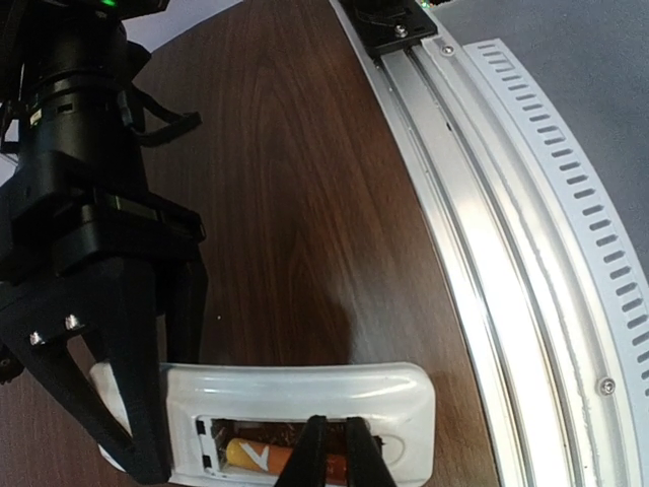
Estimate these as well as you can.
Q1. Tell me the distance between the white remote control at [304, 391] and the orange battery at [254, 455]. A rough figure will do.
A1. 30 millimetres

Q2. Which has the larger distance to the camera, the dark wood table at [294, 183] or the white remote control at [304, 391]?
A2. the dark wood table

Q3. What distance is the aluminium rail at [507, 254] from the camera at? A rough figure will do.
A3. 189 millimetres

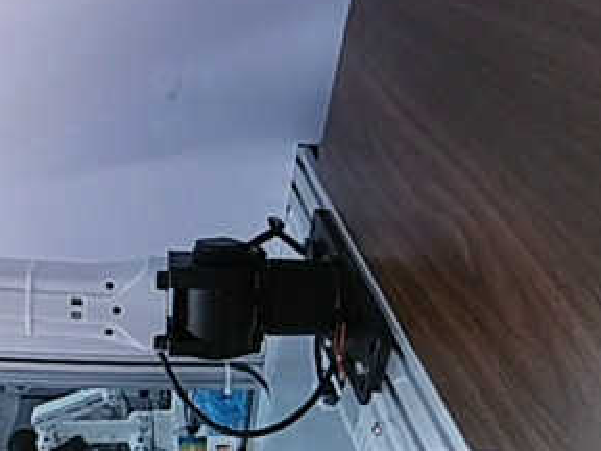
Q4. Tell me the distance between the spot at [359, 95] and the spot at [291, 26]. A rough figure will do.
A4. 138 millimetres

Q5. Which has the larger distance to the camera, the spot at [30, 293] or the spot at [65, 416]?
A5. the spot at [65, 416]

Q6. What distance is the spot at [21, 72] from the camera at? A rough figure will do.
A6. 646 millimetres

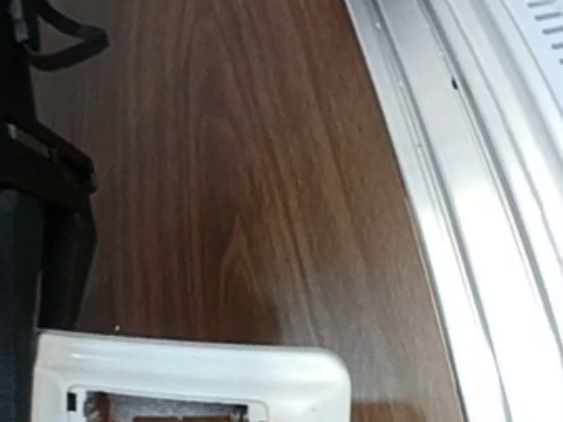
Q7. Tell me the distance between the remote control at [153, 376] and the metal rail at [518, 206]. A rough figure will do.
A7. 181 millimetres

Q8. Which has the larger distance to the camera, the metal rail at [518, 206] or the remote control at [153, 376]?
A8. the metal rail

Q9. What distance is the spot at [454, 308] from the camera at? A rough figure will do.
A9. 234 millimetres

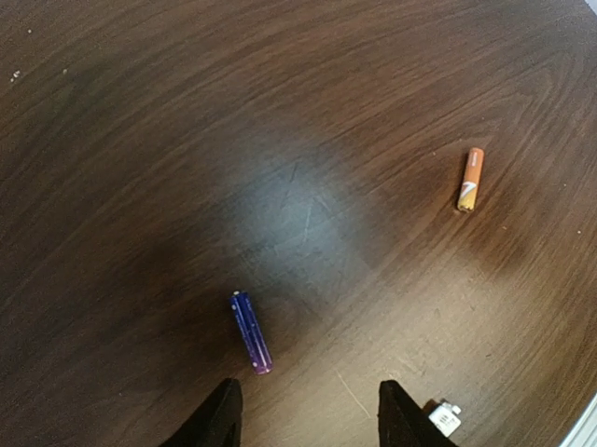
Q10. Tell me the distance between the spot at [367, 346] and the purple battery at [251, 331]. A rough figure will do.
A10. 65 millimetres

Q11. What distance is the purple battery at [251, 331] from the camera at? A rough figure will do.
A11. 150 millimetres

